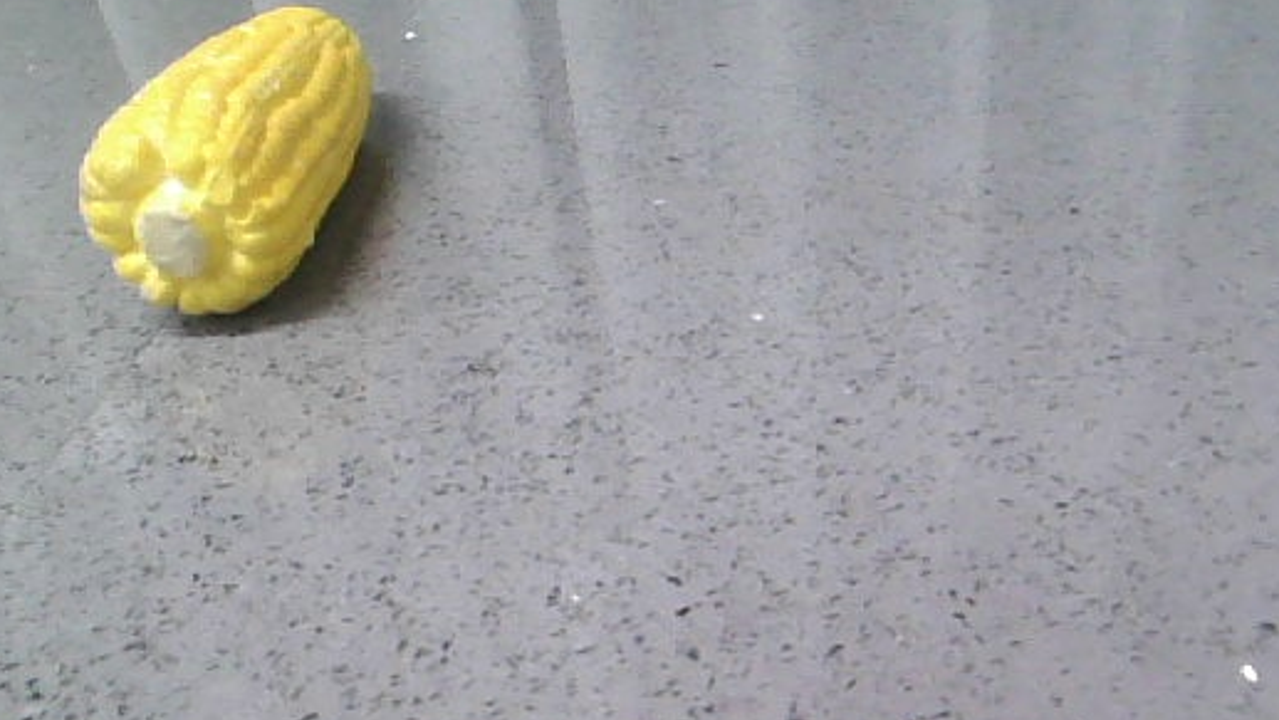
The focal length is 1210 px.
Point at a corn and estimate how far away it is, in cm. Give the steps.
Pixel: (228, 159)
Opposite edges: (166, 68), (313, 244)
Size in the image = sqrt((313 - 166)^2 + (244 - 68)^2) = 229 px
Real size ≈ 5.6 cm
Distance = focal length * real size / size in the image = 1210 * 5.6 / 229 = 29.6 cm
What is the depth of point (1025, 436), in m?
0.250
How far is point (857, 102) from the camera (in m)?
0.420
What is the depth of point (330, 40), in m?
0.369
